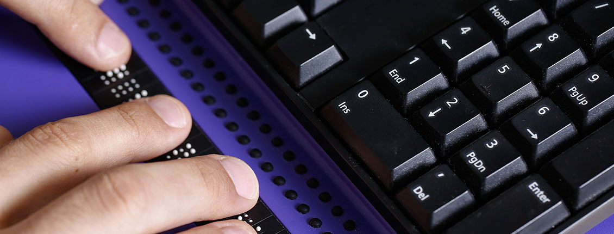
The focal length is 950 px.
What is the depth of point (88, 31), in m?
0.336
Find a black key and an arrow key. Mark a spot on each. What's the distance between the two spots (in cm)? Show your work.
Black key: at (378, 132), depth ≈ 30.0 cm
Arrow key: at (305, 55), depth ≈ 31.2 cm
Difference across the image ≈ 3.4 cm
Depth difference = 31.2 - 30.0 = 1.2 cm
Total distance = sqrt(difference across the image^2 + depth difference^2) = sqrt(3.4^2 + 1.2^2) = 3.6 cm
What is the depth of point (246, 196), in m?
0.307
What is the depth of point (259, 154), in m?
0.325
